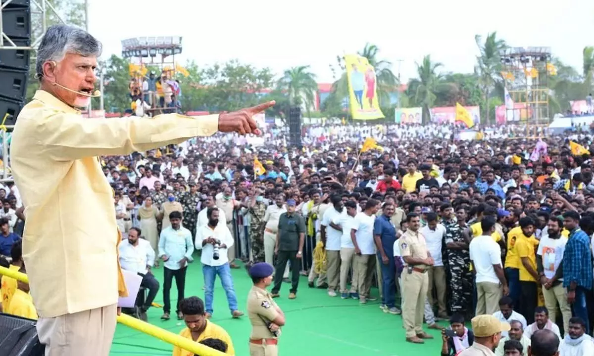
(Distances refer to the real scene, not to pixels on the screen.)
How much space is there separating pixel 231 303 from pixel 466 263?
9.85ft

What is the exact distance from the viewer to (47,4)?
11445 mm

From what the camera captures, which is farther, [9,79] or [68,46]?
[9,79]

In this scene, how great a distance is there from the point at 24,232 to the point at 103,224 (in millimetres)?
198

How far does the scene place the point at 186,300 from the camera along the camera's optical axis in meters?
6.06

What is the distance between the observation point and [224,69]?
167 feet

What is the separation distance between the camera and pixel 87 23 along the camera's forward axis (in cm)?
1209

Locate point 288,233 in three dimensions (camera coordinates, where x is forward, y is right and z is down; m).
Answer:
(11.60, -0.12, 0.79)

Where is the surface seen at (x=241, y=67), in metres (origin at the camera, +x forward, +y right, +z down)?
(50.84, -3.43, -6.88)

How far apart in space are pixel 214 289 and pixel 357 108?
13.5 m

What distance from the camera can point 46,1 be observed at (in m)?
11.2

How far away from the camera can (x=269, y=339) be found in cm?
674

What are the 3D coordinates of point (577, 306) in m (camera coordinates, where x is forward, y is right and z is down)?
(8.34, 2.86, 1.31)

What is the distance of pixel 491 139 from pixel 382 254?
27.9m

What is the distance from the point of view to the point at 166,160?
2386 centimetres

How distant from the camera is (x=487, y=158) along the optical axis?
65.6ft

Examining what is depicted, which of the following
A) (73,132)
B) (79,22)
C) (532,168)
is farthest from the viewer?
(79,22)

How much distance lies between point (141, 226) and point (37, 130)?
12.8 meters

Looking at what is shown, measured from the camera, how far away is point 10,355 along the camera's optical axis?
2695 millimetres

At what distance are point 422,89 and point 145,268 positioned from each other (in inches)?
2170

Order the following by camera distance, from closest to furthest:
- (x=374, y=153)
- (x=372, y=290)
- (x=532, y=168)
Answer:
(x=372, y=290)
(x=532, y=168)
(x=374, y=153)

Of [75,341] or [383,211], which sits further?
[383,211]
